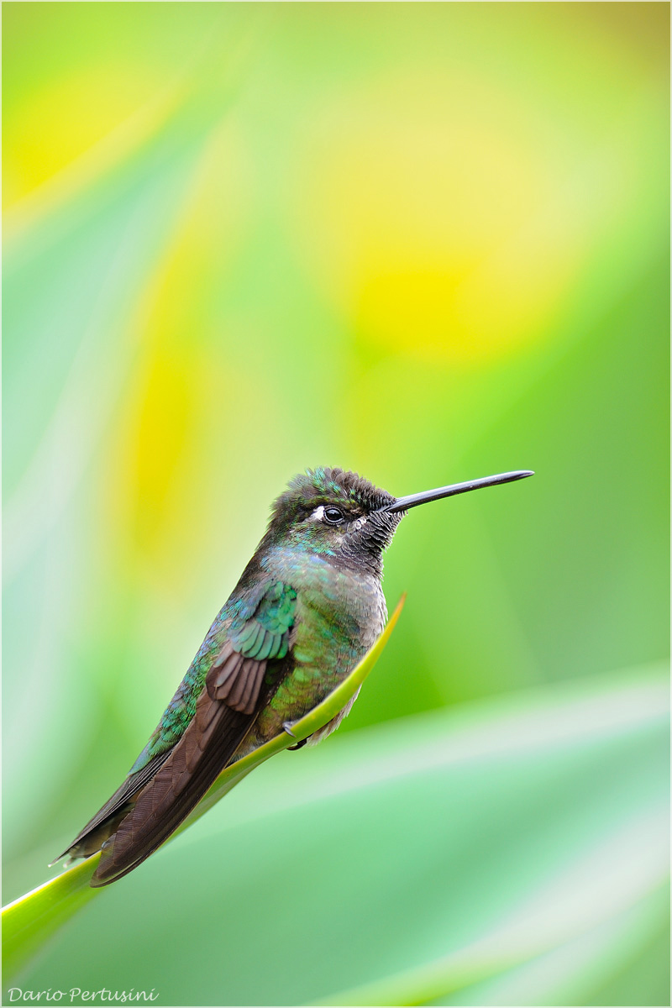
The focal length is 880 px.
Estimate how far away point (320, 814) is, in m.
0.178
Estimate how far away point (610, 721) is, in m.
0.184
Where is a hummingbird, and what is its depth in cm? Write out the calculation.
Position in the image: (262, 657)
Edge pixels: (92, 883), (516, 472)
Span in pixels = √((516 - 92)² + (883 - 472)²) = 591 px
Real span ≈ 12.2 cm
Depth = focal length · real span / span in pixels = 880 · 12.2 / 591 = 18.2 cm
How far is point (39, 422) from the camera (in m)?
0.229
